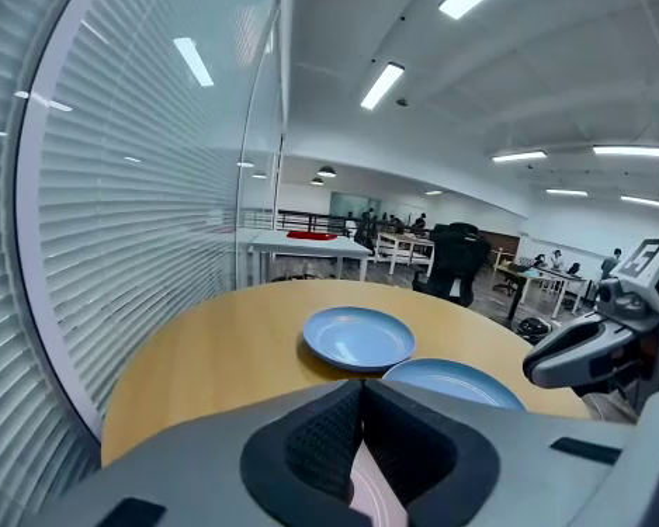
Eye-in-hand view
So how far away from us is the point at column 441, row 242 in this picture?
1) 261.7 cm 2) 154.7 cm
2) 154.7 cm
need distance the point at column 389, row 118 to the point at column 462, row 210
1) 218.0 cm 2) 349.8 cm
2) 349.8 cm
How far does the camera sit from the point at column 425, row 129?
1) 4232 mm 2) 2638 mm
1) 4232 mm
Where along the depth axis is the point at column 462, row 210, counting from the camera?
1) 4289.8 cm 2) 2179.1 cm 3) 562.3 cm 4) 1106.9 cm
3) 562.3 cm
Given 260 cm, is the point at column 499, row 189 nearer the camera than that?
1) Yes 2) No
2) No
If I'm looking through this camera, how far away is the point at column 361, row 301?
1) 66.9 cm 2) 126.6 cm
1) 66.9 cm
